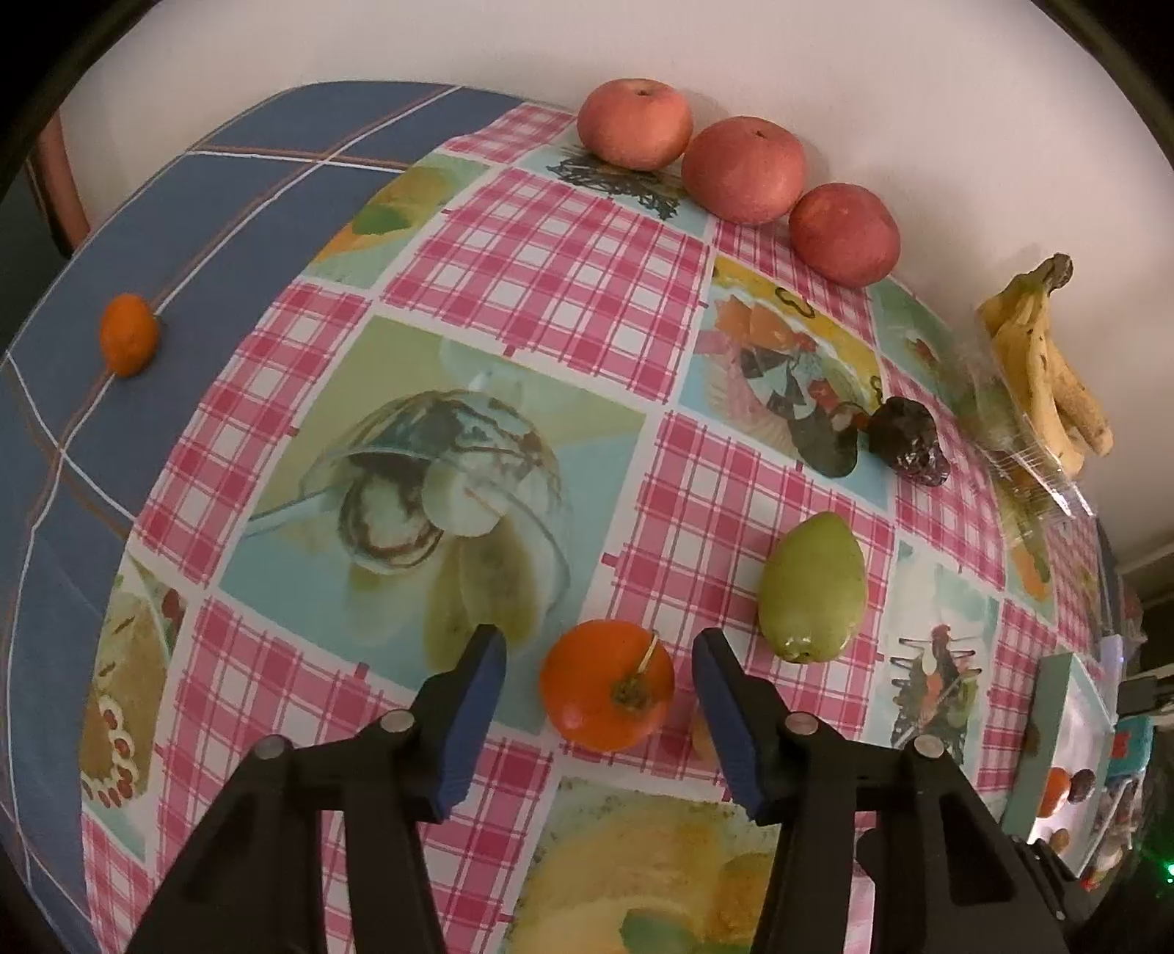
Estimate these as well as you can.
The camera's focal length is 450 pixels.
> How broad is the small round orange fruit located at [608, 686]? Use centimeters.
about 3 cm
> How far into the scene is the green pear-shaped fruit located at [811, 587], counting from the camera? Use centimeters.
about 12 cm
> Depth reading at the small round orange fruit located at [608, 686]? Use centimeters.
about 10 cm
